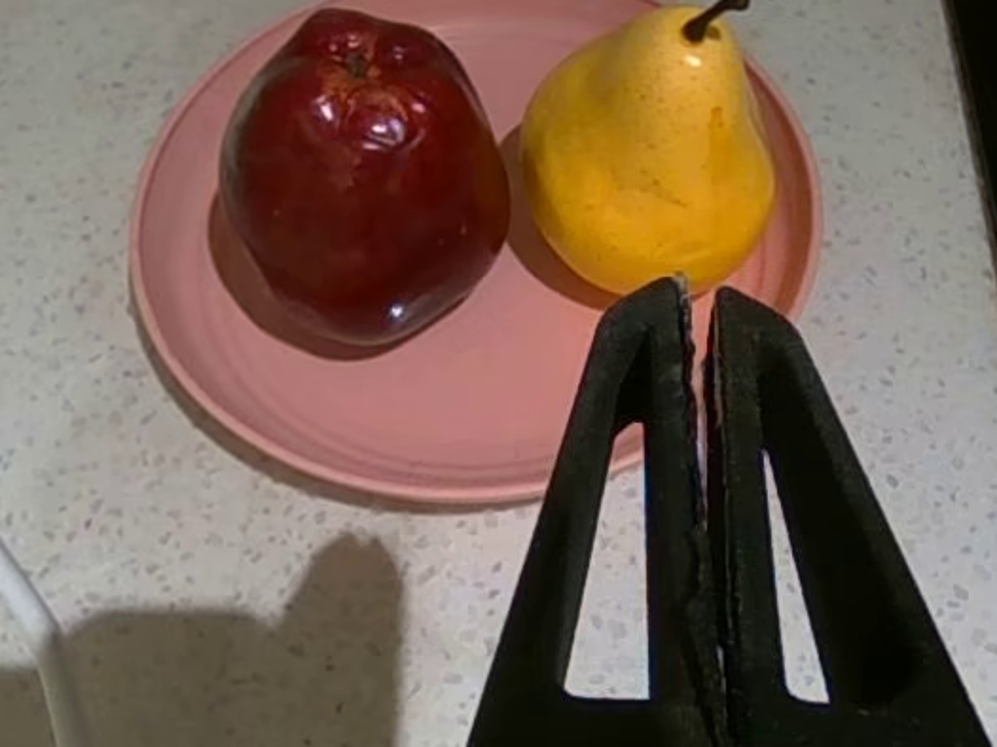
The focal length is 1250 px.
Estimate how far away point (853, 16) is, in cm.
44.5
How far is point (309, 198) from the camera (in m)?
0.30
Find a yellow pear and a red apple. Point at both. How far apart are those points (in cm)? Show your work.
Yellow pear: at (649, 152), depth ≈ 31.4 cm
Red apple: at (361, 179), depth ≈ 29.6 cm
Offset in the image plane ≈ 7.1 cm
Depth offset = 31.4 − 29.6 = 1.8 cm
Straight-line distance = √(offset in the image plane² + depth offset²) = √(7.1² + 1.8²) = 7.3 cm
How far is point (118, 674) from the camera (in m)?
0.31
